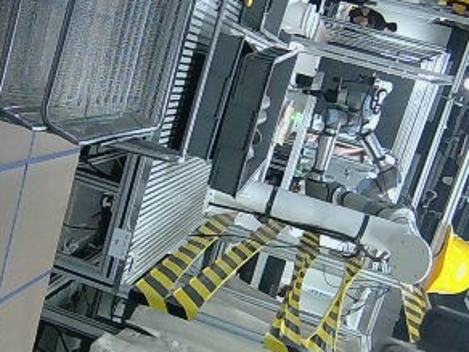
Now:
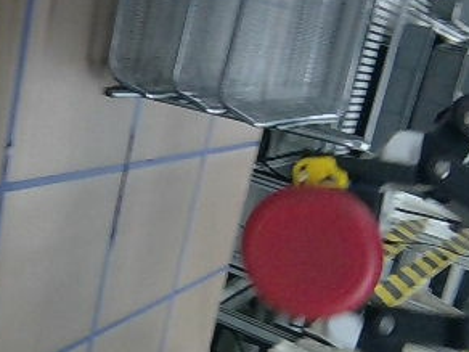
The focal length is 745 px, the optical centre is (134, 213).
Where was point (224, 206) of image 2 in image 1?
[47, 213]
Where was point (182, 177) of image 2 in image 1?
[5, 188]
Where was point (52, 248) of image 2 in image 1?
out of view
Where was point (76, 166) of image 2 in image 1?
out of view
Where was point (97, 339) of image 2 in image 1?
out of view
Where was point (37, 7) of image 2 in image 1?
out of view
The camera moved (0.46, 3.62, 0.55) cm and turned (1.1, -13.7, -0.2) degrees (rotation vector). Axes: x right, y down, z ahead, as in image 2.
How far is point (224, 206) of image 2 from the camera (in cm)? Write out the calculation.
Same point in image 1: (47, 213)
Lens distortion: small
Without the rotation = (47, 213) rotated by (-1.1, 13.7, 0.2) degrees = (226, 227)
Disparity in y = 227 − 206 = 21 px
Pixels from centre = 227 − 213 = 14 px
Depth = (focal length × move down − pixels from centre × move ahead) / disparity = (745 × 3.62 − 14 × 0.55) / 21 = (2696.9 − 7.7) / 21 = 2689.2 / 21 = 128.1 cm
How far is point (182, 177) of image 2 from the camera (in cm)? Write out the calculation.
Same point in image 1: (5, 188)
Lens distortion: small
Without the rotation = (5, 188) rotated by (-1.1, 13.7, 0.2) degrees = (185, 202)
Disparity in y = 202 − 177 = 25 px
Pixels from centre = 202 − 213 = -11 px
Depth = (focal length × move down − pixels from centre × move ahead) / disparity = (745 × 3.62 − (-11) × 0.55) / 25 = (2696.9 − (-6.05)) / 25 = 2702.95 / 25 = 108.1 cm
